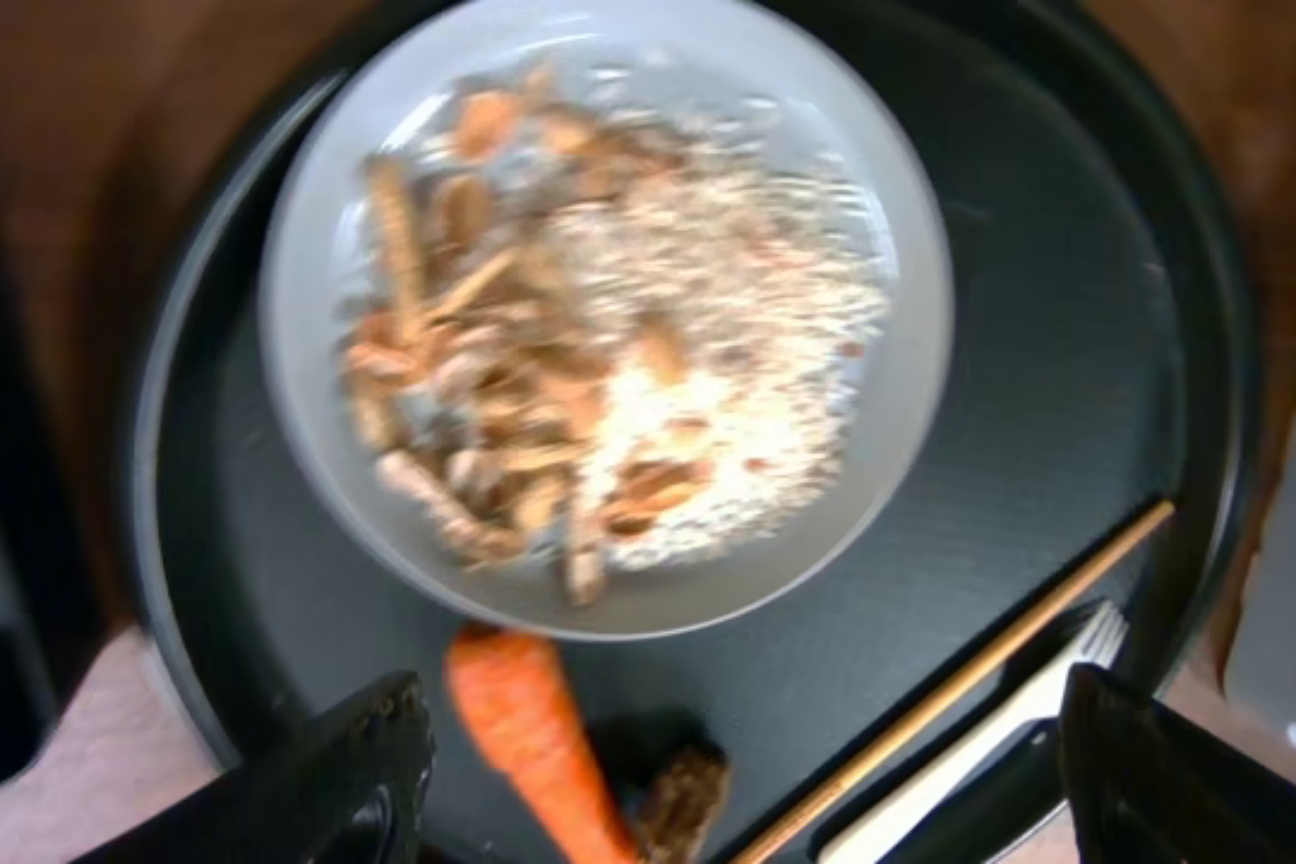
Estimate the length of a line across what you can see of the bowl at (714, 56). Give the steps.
True span ≈ 18.7 cm
Edges: (260, 320), (951, 320)
Apparent span = 951 - 260 = 691 px
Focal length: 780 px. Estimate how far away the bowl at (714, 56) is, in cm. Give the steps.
Distance = focal length * true span / apparent span = 780 * 18.7 / 691 = 21.1 cm
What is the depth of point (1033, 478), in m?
0.284
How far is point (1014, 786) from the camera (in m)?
0.324
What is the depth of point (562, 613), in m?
0.243
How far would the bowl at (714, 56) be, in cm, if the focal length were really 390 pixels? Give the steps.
Distance = focal length * true span / apparent span = 390 * 18.7 / 691 = 10.6 cm
